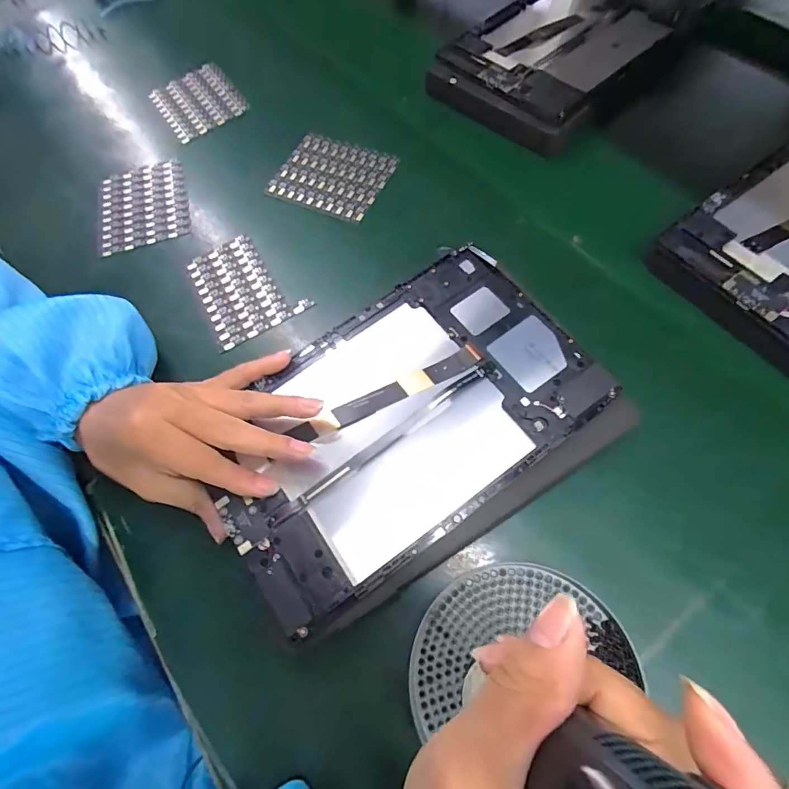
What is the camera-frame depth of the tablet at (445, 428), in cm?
27.6
